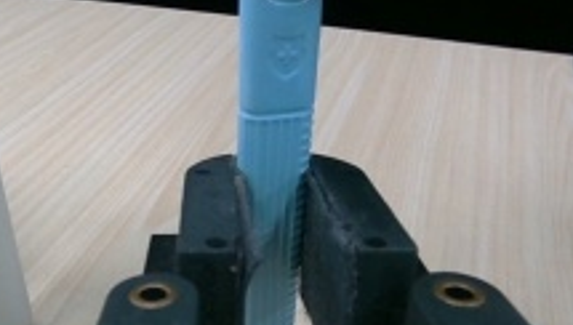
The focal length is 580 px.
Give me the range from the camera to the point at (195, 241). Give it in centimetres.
The depth is 7.5 centimetres.

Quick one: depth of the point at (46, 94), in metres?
Depth: 0.371 metres.

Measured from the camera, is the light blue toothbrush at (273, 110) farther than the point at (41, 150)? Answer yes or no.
No

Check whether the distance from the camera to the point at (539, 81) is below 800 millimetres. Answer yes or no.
Yes

